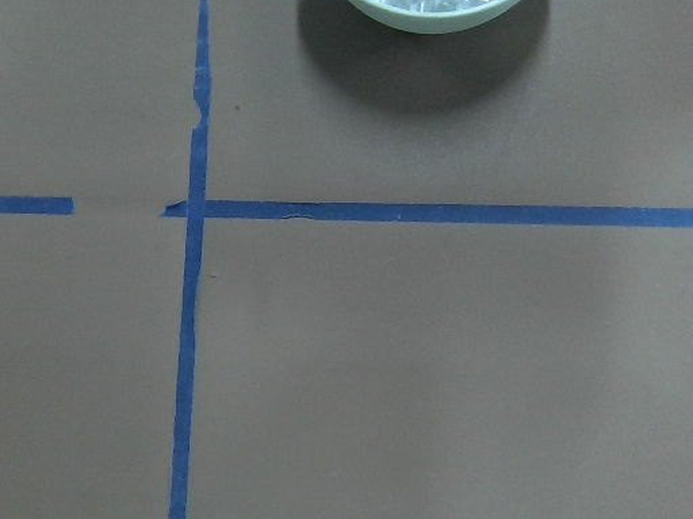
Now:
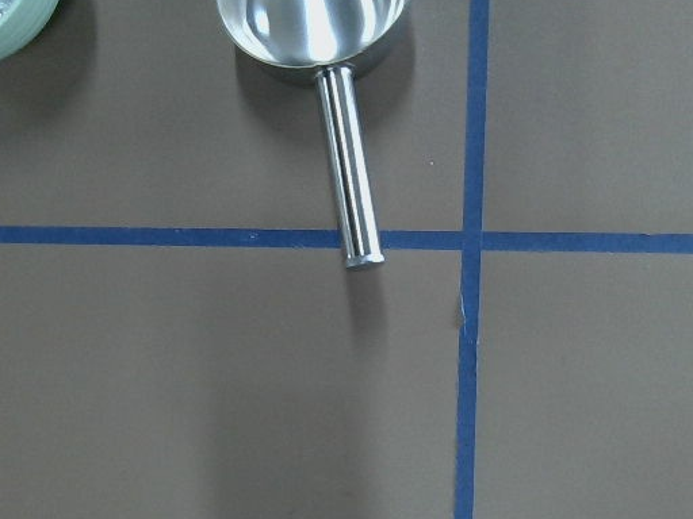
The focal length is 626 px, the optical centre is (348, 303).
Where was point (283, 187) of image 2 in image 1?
out of view
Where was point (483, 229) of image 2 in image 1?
out of view
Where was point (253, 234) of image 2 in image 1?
out of view
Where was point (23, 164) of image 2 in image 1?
[466, 139]
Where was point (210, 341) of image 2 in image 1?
[681, 328]
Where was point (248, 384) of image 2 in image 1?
out of view
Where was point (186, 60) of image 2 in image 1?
[649, 34]
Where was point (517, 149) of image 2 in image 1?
out of view
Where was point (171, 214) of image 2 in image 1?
[634, 193]
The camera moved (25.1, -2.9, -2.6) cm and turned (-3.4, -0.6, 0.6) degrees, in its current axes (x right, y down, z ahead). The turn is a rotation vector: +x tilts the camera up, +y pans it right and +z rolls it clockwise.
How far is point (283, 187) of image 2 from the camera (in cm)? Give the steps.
Same point in image 1: out of view, so can't triangulate
Depth ≈ 34.2 cm
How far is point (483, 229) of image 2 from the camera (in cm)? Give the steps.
Same point in image 1: out of view, so can't triangulate
Depth ≈ 33.0 cm
